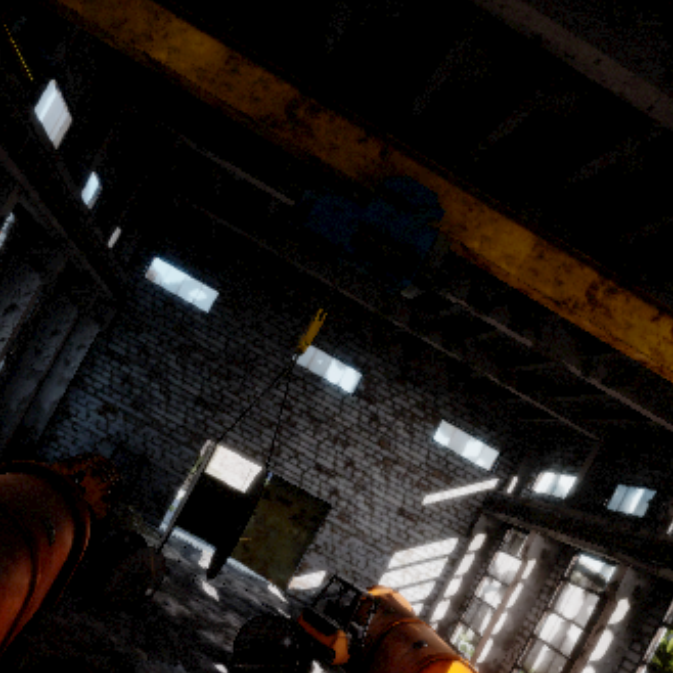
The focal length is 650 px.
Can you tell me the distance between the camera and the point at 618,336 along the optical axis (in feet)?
30.5

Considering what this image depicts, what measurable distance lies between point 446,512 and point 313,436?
20.1 ft

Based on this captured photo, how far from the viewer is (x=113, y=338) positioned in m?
24.0

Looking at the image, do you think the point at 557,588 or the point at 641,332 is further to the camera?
the point at 557,588

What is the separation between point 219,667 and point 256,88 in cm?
1100

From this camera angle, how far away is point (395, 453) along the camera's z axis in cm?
2568

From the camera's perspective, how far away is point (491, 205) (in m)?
9.09

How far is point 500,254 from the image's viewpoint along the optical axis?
906 centimetres

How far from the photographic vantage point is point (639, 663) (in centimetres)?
1624

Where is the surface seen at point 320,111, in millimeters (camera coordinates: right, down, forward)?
(-258, -2764, 8778)

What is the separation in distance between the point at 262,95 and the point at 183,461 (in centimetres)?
1782

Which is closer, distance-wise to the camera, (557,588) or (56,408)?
(557,588)

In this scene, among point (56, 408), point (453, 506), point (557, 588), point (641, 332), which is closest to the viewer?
point (641, 332)

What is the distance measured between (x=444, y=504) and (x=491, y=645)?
6141 millimetres

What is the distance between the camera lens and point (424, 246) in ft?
28.0

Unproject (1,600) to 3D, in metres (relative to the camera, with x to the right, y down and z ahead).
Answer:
(-3.83, 3.01, 6.77)

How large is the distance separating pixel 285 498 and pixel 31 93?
60.2 feet

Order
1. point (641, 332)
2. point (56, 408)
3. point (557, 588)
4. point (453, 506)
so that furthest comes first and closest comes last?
point (453, 506)
point (56, 408)
point (557, 588)
point (641, 332)

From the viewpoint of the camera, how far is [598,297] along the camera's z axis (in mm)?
9281

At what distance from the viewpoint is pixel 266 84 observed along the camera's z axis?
8.67 metres

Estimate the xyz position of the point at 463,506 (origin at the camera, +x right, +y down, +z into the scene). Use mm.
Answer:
(4969, 6861, 25998)

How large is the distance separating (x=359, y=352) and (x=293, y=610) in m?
10.0

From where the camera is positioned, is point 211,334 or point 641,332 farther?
point 211,334
